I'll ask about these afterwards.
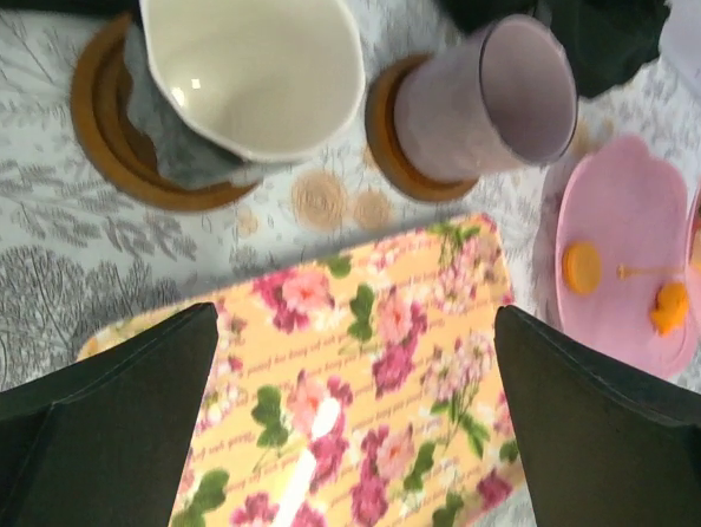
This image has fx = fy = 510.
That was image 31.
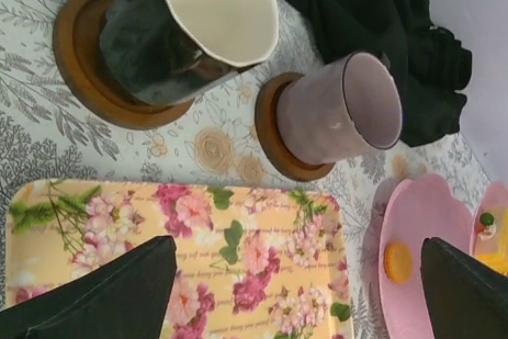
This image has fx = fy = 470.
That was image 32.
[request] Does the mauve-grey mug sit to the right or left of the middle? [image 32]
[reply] right
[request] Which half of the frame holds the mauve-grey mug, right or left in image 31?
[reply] right
